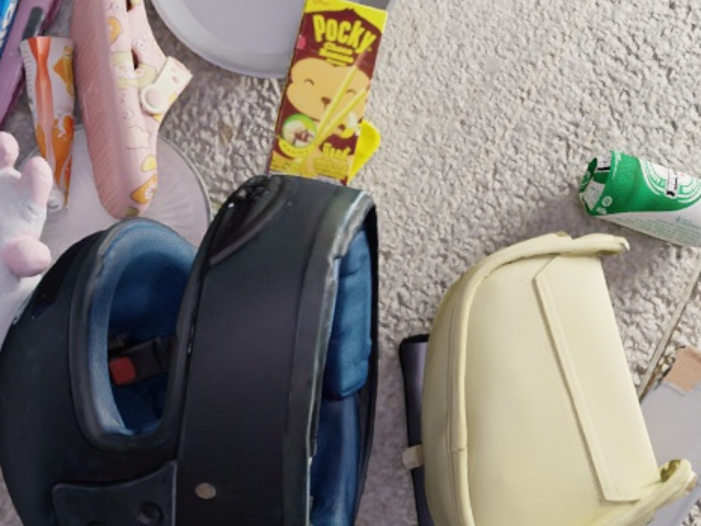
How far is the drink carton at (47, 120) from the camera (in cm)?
99.2
